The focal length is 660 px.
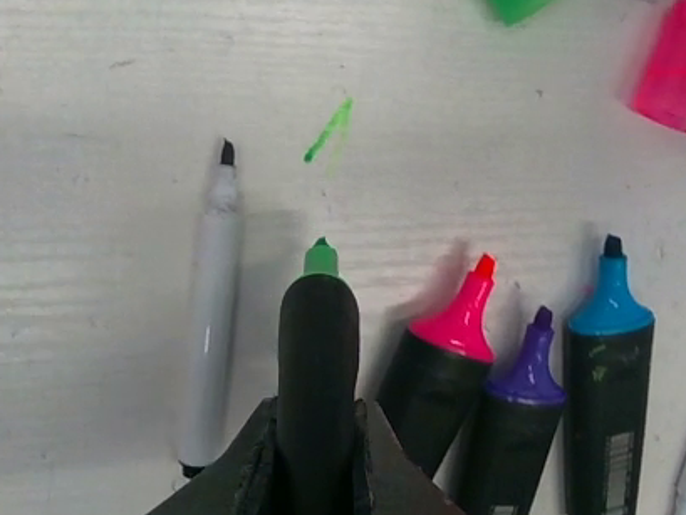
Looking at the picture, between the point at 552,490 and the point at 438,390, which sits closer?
the point at 438,390

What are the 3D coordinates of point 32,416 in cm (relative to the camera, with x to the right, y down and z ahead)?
(-7.9, 4.0, 16.5)

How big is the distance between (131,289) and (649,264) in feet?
0.502

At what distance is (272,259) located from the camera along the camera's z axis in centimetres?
17.2

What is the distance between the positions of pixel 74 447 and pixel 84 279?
0.045 meters

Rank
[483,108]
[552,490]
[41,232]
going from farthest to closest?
1. [552,490]
2. [483,108]
3. [41,232]

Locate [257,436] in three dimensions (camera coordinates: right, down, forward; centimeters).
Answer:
(-1.6, 3.3, 11.8)

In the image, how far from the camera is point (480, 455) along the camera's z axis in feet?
0.608

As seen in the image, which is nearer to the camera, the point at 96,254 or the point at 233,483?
the point at 233,483

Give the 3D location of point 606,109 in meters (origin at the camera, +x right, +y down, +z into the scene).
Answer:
(0.075, -0.042, 0.186)

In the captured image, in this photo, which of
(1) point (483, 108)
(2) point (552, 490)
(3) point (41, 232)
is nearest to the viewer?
(3) point (41, 232)

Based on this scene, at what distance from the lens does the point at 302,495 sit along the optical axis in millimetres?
106

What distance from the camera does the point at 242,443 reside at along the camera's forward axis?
0.378 ft

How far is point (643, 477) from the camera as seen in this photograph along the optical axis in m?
0.219

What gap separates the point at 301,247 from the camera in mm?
173

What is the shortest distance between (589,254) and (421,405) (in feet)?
0.228

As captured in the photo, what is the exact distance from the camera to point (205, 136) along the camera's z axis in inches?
6.37

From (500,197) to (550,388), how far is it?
0.057m

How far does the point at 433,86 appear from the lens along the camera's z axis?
173 millimetres

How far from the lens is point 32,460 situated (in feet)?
0.548

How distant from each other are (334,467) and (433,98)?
0.338 ft

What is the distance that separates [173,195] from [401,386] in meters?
0.077
